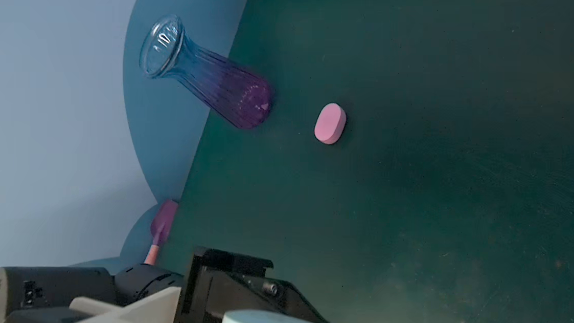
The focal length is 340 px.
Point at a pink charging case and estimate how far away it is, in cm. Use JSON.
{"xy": [330, 123], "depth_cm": 54.4}
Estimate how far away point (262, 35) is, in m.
0.733
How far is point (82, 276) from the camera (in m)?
0.239
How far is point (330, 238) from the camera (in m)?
0.522
